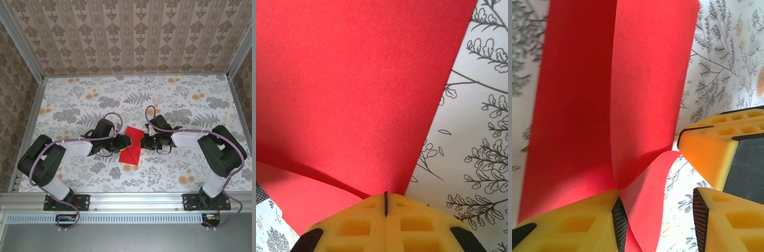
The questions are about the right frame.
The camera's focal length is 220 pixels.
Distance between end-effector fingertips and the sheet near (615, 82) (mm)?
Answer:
55 millimeters
